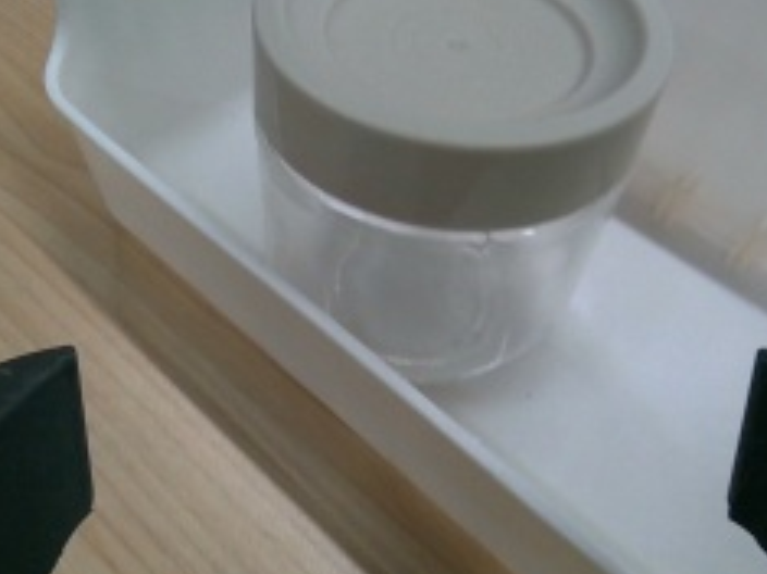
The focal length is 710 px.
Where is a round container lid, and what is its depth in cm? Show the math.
Pixel: (465, 63)
Edges: (256, 88), (657, 88)
Size in pixels = 657 − 256 = 401 px
True size ≈ 7.1 cm
Distance = focal length × true size / size in pixels = 710 × 7.1 / 401 = 12.6 cm
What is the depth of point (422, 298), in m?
0.154
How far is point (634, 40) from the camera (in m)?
0.132
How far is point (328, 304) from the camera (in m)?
0.165
